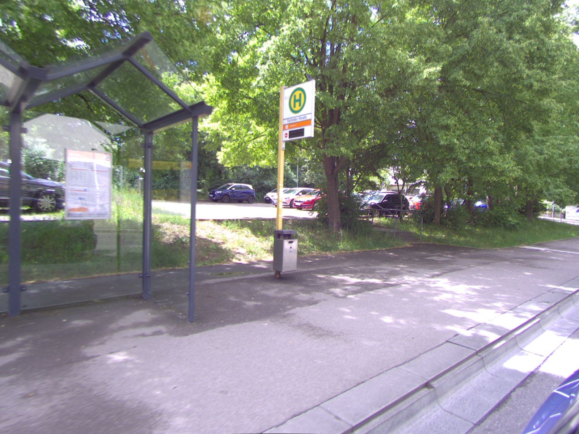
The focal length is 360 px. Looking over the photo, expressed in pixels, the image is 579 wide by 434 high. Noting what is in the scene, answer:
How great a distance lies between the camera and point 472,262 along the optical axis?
9422 millimetres

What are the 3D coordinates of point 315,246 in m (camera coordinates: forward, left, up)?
(10.88, -0.78, -0.86)

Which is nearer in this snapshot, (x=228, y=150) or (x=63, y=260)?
(x=63, y=260)

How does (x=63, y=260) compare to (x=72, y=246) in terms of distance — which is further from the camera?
(x=72, y=246)

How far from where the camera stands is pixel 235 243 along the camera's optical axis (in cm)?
979

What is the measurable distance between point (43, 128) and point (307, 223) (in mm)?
8855

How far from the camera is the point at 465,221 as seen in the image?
2232cm

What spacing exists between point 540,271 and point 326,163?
7.16 metres

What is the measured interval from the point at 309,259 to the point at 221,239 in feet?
8.90

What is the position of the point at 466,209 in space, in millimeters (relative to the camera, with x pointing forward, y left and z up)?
(19974, -9634, 421)

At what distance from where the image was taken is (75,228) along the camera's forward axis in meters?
8.48

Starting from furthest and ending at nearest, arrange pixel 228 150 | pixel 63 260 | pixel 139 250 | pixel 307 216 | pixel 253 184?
pixel 253 184, pixel 307 216, pixel 228 150, pixel 139 250, pixel 63 260

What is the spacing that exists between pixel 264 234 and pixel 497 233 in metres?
13.2

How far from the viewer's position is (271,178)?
116ft

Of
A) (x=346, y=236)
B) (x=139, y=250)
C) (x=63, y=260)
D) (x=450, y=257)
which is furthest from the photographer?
(x=346, y=236)

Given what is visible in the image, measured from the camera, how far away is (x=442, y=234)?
17.5 metres

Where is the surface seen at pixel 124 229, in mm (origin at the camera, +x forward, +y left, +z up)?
(8965, 4184, -312)

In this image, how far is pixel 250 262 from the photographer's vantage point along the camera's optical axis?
323 inches

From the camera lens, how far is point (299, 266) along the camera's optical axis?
7.83 meters

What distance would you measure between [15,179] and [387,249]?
9.95 m

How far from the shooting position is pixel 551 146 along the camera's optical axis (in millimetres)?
12765

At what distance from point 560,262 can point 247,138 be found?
11.3 meters
